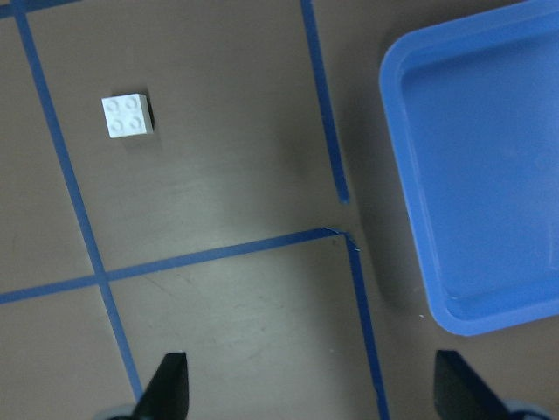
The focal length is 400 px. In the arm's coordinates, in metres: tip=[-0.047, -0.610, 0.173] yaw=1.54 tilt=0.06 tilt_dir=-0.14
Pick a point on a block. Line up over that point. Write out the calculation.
Block: pixel (127, 111)
Spot straight below the gripper: (297, 237)
Error right in the image ≈ -0.141 m
Error up in the image ≈ 0.112 m
Image right, in the arm's axes = (cos(yaw), sin(yaw)) = (cos(1.54), sin(1.54)) = (0.031, 1.000)
Image up, in the arm's axes = (-sin(yaw), cos(yaw)) = (-1.000, 0.031)
Move = error right * image right + error up * image up = -0.141 * (0.031, 1.000) + 0.112 * (-1.000, 0.031) = (-0.116, -0.138) m
Goal = tip + move = (-0.047, -0.610) + (-0.116, -0.138) = (-0.163, -0.748) m
Distance to move = sqrt((-0.116)^2 + (-0.138)^2) = 0.180 m
Lined up already (within 0.02 m)? 0.180 >= 0.02, so no
